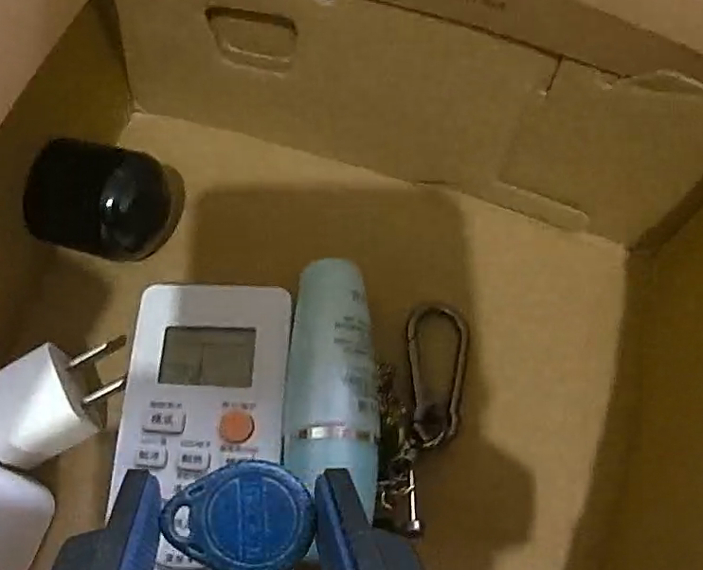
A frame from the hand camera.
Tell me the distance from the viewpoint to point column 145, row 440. Around 150 millimeters.
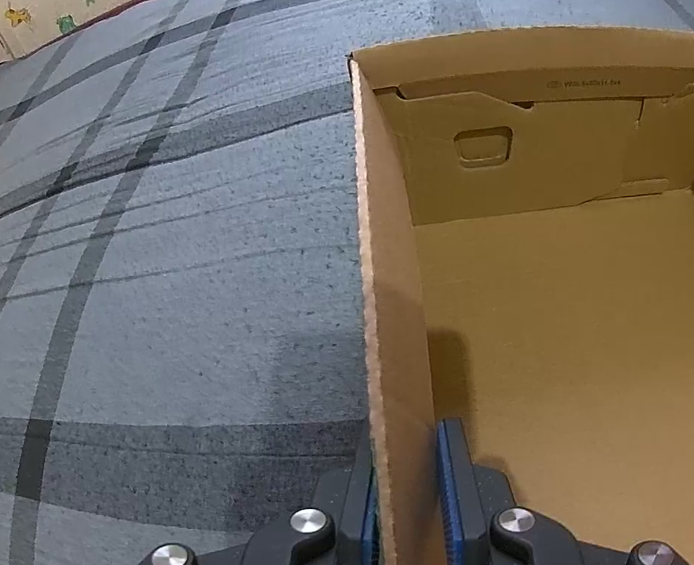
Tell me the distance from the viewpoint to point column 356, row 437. Around 200 millimeters.
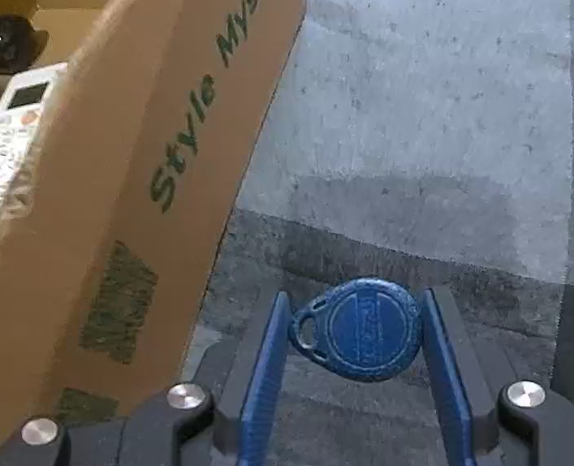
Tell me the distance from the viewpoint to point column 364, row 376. Around 117 millimeters.
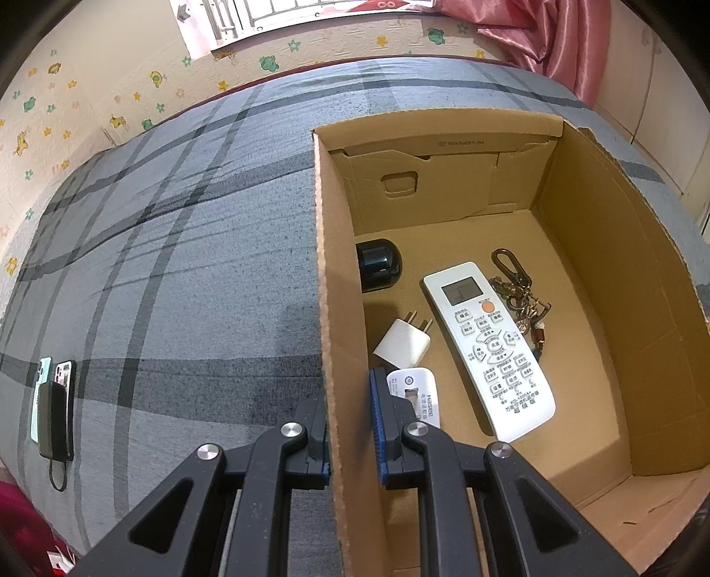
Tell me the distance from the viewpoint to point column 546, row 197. Around 210 millimeters.
